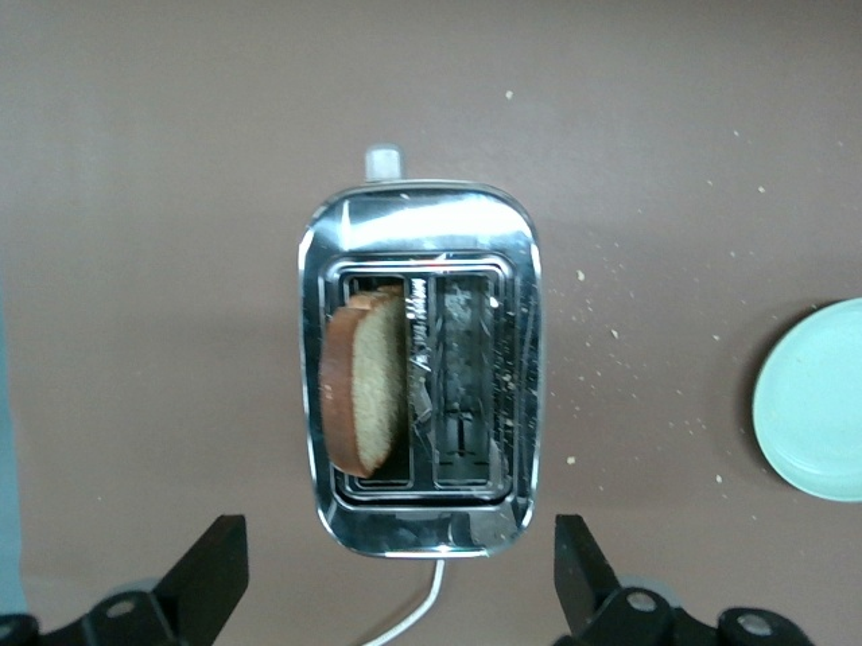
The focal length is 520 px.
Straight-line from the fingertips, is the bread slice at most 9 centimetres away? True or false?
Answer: False.
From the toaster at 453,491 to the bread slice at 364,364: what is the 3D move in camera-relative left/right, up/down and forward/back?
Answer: Left by 5.2 centimetres, up by 8.7 centimetres, back by 4.3 centimetres.
